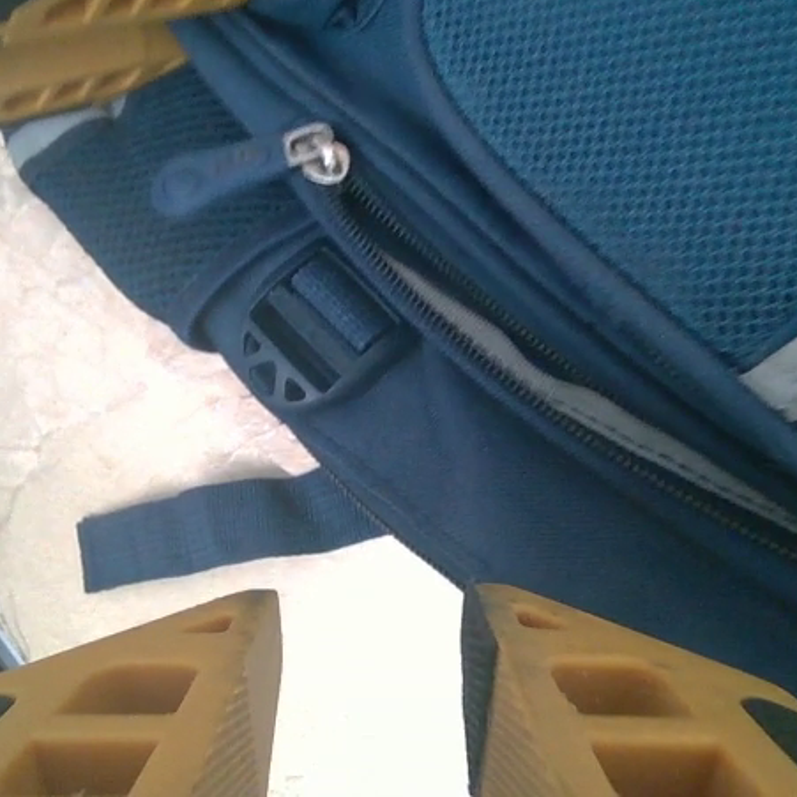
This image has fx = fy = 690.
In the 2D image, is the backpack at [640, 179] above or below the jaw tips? Above
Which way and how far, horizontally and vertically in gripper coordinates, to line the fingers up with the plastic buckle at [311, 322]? 1.5 centimeters to the left, then 2.0 centimeters up
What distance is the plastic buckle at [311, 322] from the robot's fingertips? 6.7 centimeters
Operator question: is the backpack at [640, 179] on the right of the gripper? Yep
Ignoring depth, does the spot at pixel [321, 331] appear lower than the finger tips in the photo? Nope
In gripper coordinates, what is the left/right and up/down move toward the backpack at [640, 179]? 3.5 centimeters to the right, then 5.5 centimeters up
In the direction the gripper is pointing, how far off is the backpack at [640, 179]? 2.8 centimeters
